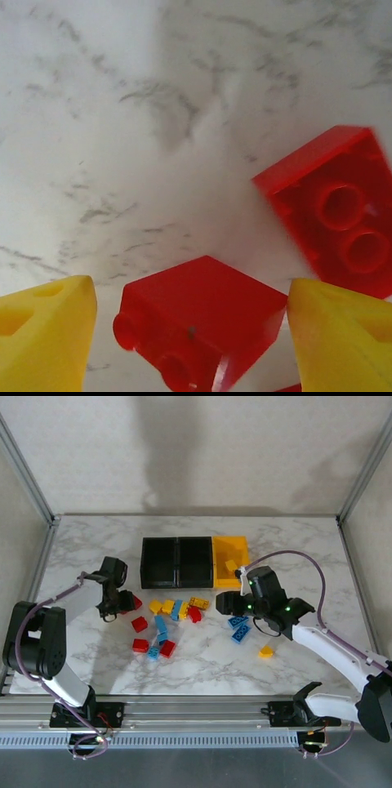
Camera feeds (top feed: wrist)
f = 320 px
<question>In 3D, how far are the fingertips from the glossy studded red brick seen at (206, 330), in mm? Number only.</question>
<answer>21</answer>
